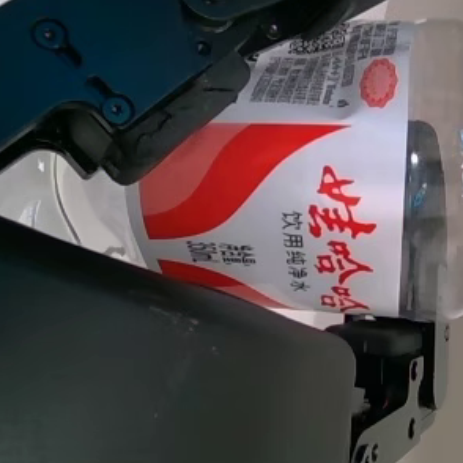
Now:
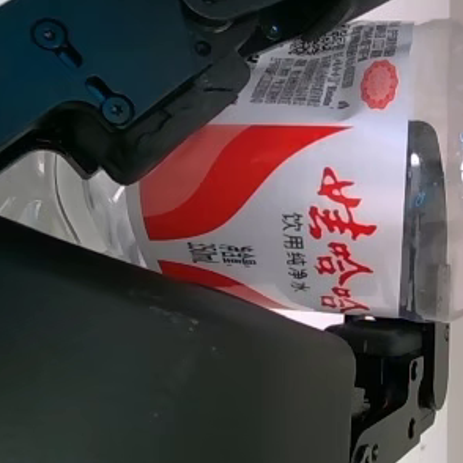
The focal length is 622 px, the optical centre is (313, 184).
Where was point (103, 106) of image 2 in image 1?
on the gripper
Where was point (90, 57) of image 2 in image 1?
on the gripper
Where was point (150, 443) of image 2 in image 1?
on the gripper
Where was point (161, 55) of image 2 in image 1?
on the gripper
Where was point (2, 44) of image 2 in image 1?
on the gripper
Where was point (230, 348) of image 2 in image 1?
on the gripper
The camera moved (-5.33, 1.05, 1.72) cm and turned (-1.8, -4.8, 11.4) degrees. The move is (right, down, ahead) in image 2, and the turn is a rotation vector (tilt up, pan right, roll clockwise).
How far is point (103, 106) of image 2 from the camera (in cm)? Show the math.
Match in image 1: it moves with the camera, so can't triangulate
Depth ≈ 7.3 cm
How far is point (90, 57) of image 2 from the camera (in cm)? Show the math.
Match in image 1: it moves with the camera, so can't triangulate
Depth ≈ 7.3 cm
